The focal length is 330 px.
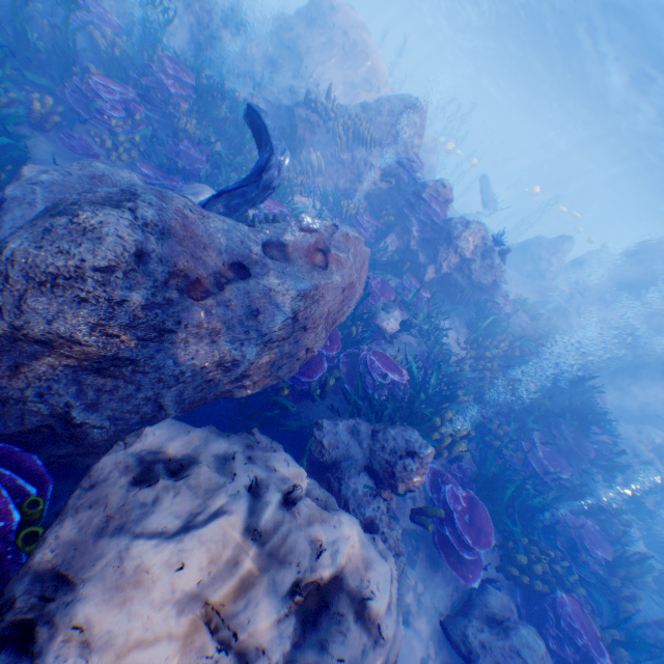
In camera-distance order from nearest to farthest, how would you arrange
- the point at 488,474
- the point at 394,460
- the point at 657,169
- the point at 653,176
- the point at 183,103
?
the point at 394,460 < the point at 488,474 < the point at 183,103 < the point at 657,169 < the point at 653,176

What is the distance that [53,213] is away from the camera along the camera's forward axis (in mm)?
3279

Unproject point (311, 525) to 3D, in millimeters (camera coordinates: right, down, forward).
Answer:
(-149, 1424, 2443)

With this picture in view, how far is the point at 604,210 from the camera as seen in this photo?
55094 mm

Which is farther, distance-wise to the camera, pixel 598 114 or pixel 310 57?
pixel 598 114

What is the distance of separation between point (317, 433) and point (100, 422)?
9.44ft

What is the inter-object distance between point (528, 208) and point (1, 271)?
54.7m

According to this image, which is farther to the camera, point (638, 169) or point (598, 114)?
point (638, 169)

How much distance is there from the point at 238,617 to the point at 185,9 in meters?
21.4

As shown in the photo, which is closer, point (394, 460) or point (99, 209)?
point (99, 209)

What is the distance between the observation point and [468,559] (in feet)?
19.5

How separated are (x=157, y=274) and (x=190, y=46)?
18255 millimetres

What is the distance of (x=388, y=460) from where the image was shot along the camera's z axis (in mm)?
4922

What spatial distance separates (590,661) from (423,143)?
2200cm

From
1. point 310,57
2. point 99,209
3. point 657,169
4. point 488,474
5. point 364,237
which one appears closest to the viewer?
point 99,209

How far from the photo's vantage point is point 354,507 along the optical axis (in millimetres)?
4477

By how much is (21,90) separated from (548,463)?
47.3 feet

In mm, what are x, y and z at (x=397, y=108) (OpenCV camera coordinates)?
(2372, -8050, 11953)

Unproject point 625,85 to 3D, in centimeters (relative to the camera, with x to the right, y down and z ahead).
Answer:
(1790, -1505, 2028)

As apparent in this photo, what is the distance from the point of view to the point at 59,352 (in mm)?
3000

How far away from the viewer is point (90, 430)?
322 centimetres

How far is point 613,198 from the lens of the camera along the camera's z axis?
44375mm

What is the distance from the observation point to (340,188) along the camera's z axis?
11297 millimetres
